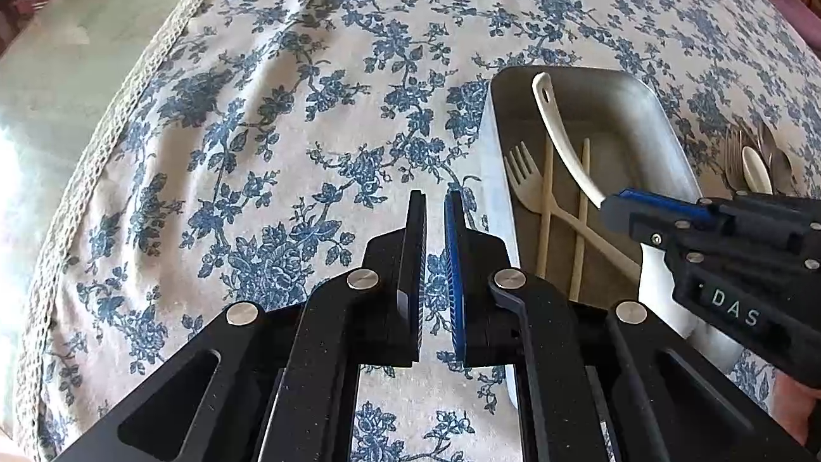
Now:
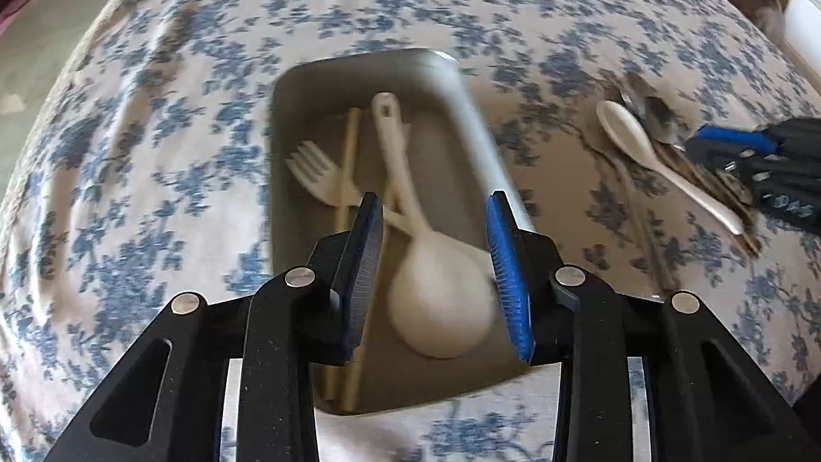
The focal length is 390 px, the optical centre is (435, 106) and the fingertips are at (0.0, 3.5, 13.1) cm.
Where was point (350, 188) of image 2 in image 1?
[551, 197]
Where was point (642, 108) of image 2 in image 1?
[769, 158]
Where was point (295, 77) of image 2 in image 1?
[506, 76]
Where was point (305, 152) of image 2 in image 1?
[518, 154]
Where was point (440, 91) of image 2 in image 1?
[628, 115]
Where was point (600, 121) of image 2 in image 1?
[743, 164]
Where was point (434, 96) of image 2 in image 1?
[619, 118]
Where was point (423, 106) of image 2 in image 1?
[603, 124]
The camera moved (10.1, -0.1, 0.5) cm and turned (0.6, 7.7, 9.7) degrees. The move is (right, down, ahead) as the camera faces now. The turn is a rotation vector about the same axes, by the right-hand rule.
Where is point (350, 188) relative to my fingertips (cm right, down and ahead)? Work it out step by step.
Match in image 1: (551, 197)
Lens distortion: small
Without the rotation = (551, 197) rotated by (-0.6, -7.7, -9.7) degrees = (510, 182)
Parallax in x = 510 - 350 = 160 px
Pixels from centre = 510 - 435 = 75 px
Depth = (focal length * move right - pixels from centre * move ahead) / parallax = (390 * 10.1 - 75 * 0.5) / 160 = (3939 - 37.5) / 160 = 3901.5 / 160 = 24.4 cm
Right of the camera ~ -5.5 cm
Down from the camera ~ 5.3 cm
Offset = (right, down, depth) - fingertips = (-5.5, 5.3, 24.4) - (0.0, 3.5, 13.1) = (-5.5, 1.8, 11.3) cm
Is that point where the fingertips would close? no
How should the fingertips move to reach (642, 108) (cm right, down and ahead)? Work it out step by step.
Match in image 1: (769, 158)
Lens distortion: too large to triangulate
Estimated depth ~ 28.6 cm
Right of the camera ~ 16.8 cm
Down from the camera ~ 0.2 cm
Offset = (right, down, depth) - fingertips = (16.8, 0.2, 28.6) - (0.0, 3.5, 13.1) = (16.8, -3.3, 15.5) cm
Is that point where the fingertips would close? no
